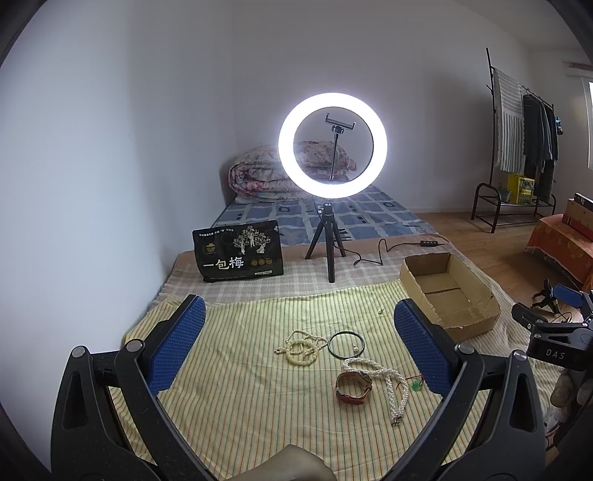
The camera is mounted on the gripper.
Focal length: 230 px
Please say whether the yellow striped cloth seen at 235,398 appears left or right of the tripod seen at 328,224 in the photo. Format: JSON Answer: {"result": "left"}
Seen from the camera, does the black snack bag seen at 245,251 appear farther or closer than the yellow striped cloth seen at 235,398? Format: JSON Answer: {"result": "farther"}
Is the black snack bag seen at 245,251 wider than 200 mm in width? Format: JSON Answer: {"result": false}
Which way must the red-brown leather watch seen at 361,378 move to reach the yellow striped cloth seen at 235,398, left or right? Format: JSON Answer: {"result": "left"}
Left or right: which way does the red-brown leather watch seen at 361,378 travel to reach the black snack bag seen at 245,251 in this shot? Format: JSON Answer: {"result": "left"}
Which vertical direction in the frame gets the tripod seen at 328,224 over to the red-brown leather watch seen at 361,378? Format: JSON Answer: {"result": "down"}
